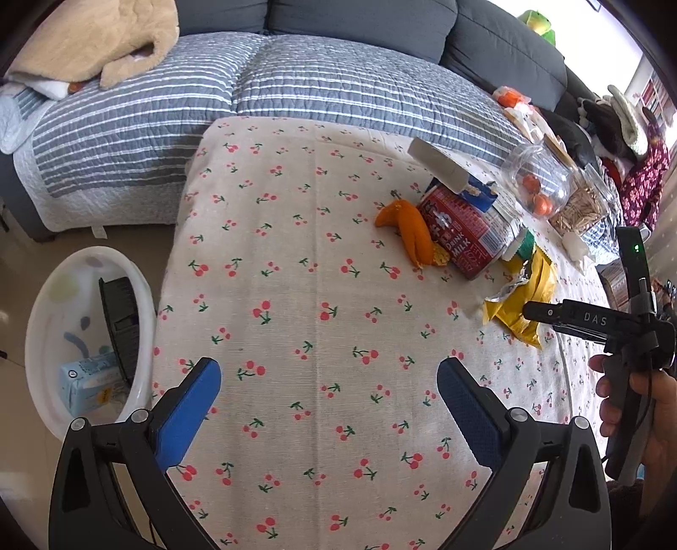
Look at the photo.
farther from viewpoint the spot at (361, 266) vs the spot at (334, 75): The spot at (334, 75)
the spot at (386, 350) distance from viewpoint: 7.1 inches
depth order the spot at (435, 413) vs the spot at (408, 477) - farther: The spot at (435, 413)
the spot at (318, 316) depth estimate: 7.2 inches
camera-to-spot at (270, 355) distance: 6.5 inches
